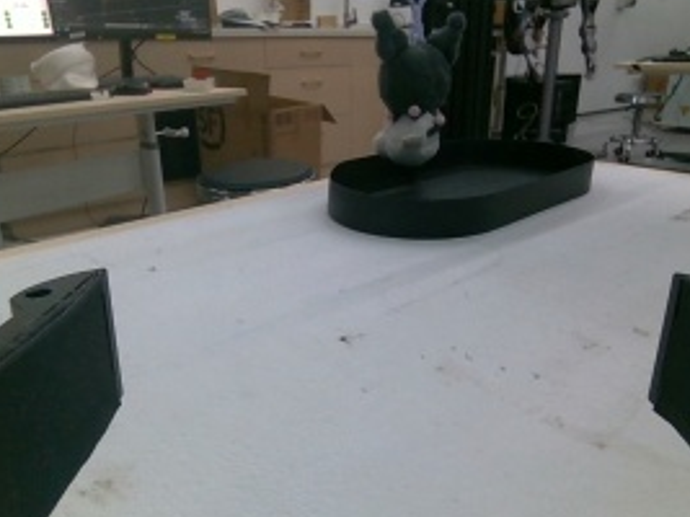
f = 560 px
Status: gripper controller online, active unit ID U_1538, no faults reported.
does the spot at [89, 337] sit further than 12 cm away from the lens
no
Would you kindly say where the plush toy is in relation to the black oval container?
The plush toy is at the left end of the black oval container.
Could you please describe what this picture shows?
A dark plush toy and a black oval tray are on a white tabletop between two black gripper fingers, with desks, a stool and a cardboard box in the background.
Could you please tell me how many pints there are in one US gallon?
There are eight US pints in one US gallon.
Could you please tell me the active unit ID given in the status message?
U_1538
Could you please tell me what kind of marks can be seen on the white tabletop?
Small dark specks and brownish smudges
